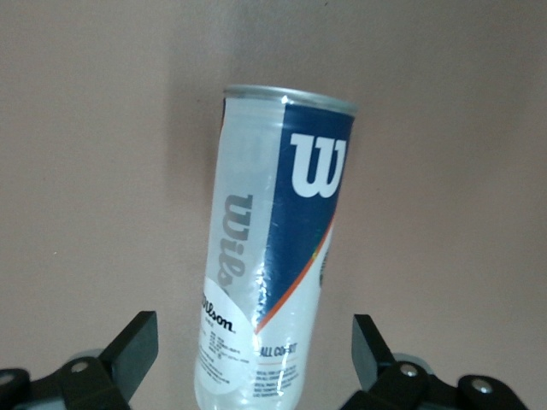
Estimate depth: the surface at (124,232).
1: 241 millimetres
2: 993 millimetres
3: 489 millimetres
1: 241 millimetres

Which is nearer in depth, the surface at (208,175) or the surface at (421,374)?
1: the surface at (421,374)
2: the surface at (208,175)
1: the surface at (421,374)

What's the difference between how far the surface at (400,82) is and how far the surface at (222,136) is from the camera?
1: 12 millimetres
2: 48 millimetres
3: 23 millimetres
2: 48 millimetres

